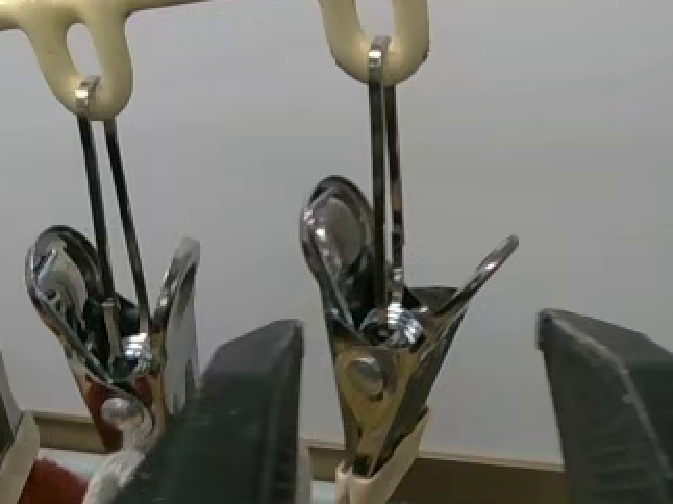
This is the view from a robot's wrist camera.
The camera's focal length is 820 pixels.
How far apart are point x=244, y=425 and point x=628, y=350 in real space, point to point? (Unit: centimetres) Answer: Around 4.1 centimetres.
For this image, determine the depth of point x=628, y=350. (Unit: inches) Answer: Approximately 3.3 inches.
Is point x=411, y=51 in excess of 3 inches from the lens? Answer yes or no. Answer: Yes.
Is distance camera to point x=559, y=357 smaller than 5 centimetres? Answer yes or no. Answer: No.
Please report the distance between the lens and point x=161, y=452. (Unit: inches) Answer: It's roughly 2.9 inches from the lens.
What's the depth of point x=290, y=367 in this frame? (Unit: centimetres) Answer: It's roughly 8.8 centimetres from the lens.
